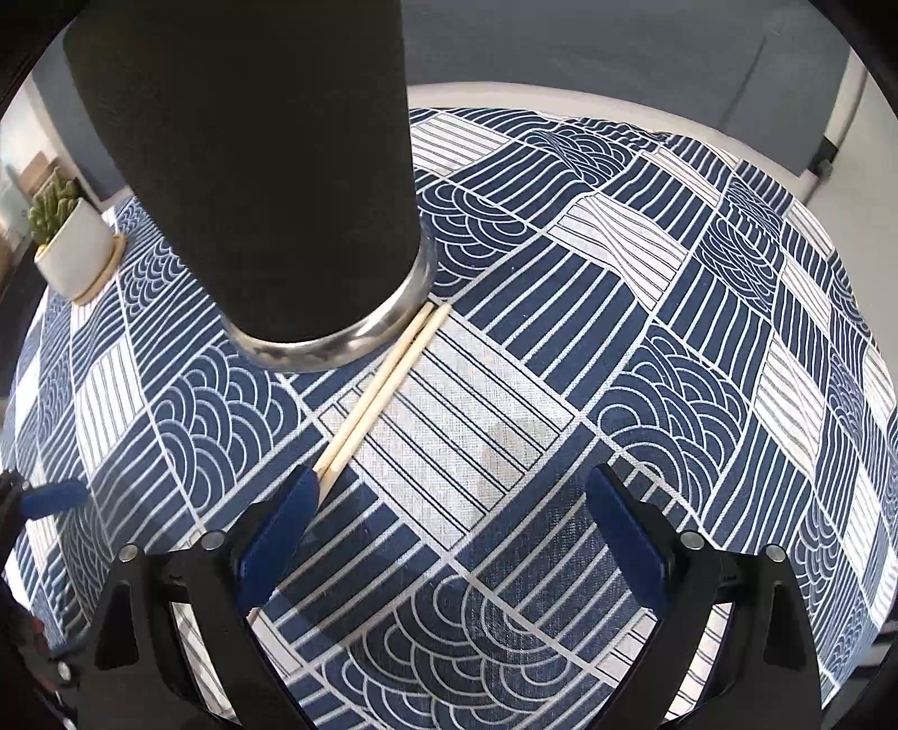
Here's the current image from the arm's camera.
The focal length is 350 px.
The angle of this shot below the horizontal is 64 degrees.
